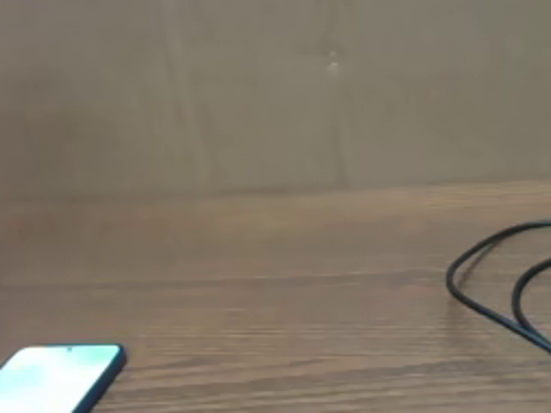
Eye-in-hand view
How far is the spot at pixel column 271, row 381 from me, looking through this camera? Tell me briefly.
The range from the camera to the spot at pixel column 271, row 381 is 41.7 cm.
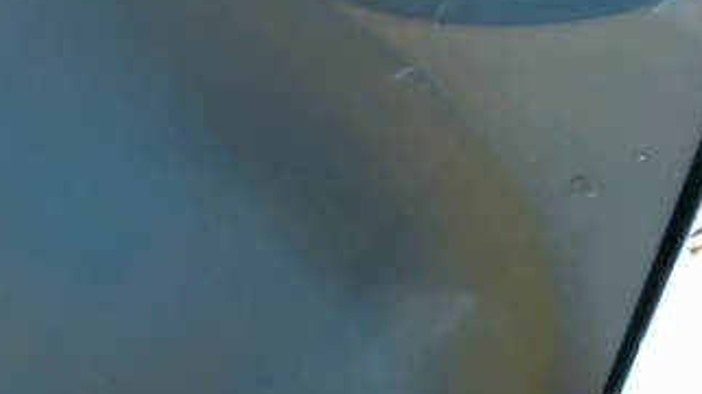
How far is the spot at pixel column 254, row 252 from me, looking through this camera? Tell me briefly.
The range from the camera to the spot at pixel column 254, row 252 is 7.1 cm.
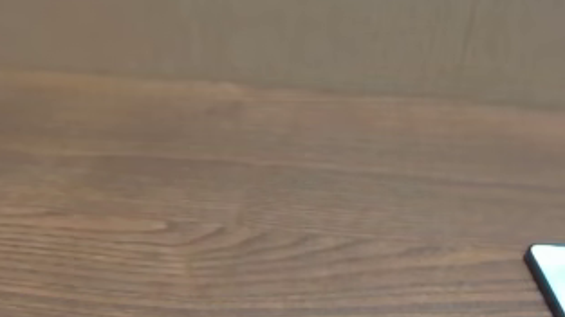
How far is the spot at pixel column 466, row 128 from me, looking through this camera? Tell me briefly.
The range from the camera to the spot at pixel column 466, row 128 is 56.3 cm.
